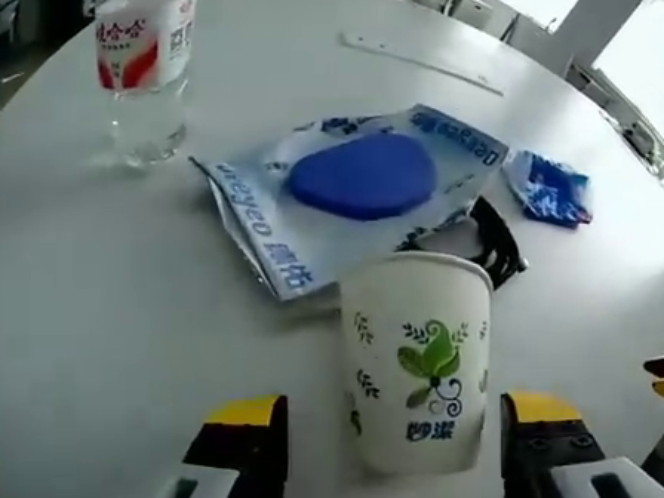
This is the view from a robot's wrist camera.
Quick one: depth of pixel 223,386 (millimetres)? Approximately 125 millimetres.
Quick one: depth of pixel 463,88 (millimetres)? Approximately 379 millimetres.
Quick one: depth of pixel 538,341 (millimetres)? Approximately 175 millimetres.
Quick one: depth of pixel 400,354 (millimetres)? Approximately 98 millimetres.
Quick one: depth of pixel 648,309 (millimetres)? Approximately 238 millimetres.
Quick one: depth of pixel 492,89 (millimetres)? Approximately 426 millimetres.
